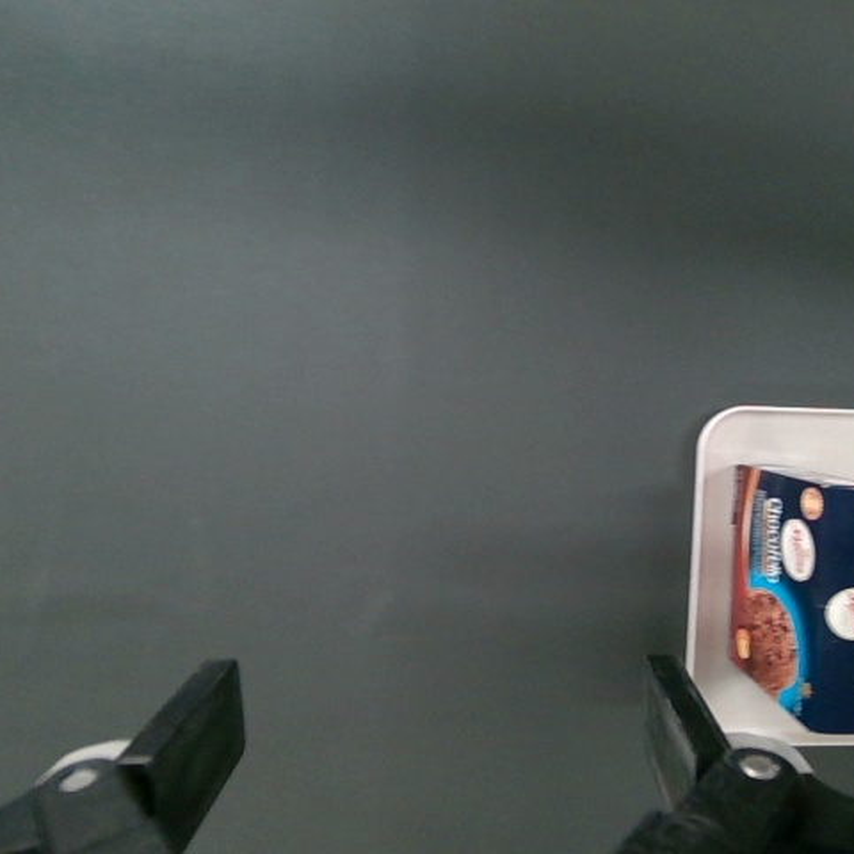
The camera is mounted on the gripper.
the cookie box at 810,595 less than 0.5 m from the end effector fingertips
Yes
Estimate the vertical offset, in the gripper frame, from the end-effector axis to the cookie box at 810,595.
0.088 m down
